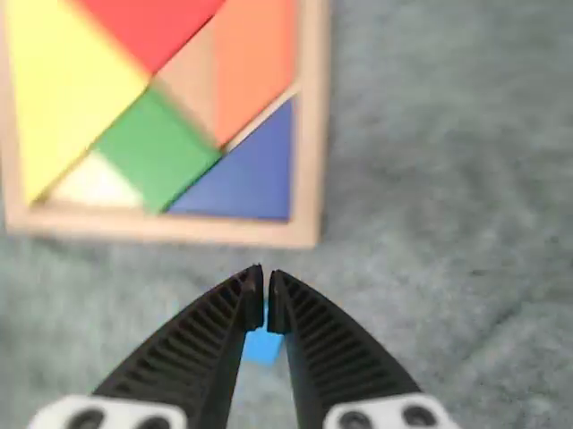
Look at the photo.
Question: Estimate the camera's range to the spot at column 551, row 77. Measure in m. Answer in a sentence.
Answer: The distance between the lens and the spot at column 551, row 77 is 0.153 m.

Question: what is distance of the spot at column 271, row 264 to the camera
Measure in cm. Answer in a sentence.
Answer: The spot at column 271, row 264 is at a depth of 17.3 cm.

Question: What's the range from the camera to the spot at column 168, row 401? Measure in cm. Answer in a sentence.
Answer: The spot at column 168, row 401 appears at a camera distance of 7.6 cm.

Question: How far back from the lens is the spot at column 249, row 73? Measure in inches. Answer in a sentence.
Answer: The camera is separated from the spot at column 249, row 73 by 6.0 in.

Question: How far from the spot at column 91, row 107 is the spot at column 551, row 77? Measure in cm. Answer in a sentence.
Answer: The distance of the spot at column 551, row 77 from the spot at column 91, row 107 is about 17.4 cm.

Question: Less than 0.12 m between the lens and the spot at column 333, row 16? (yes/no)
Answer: no

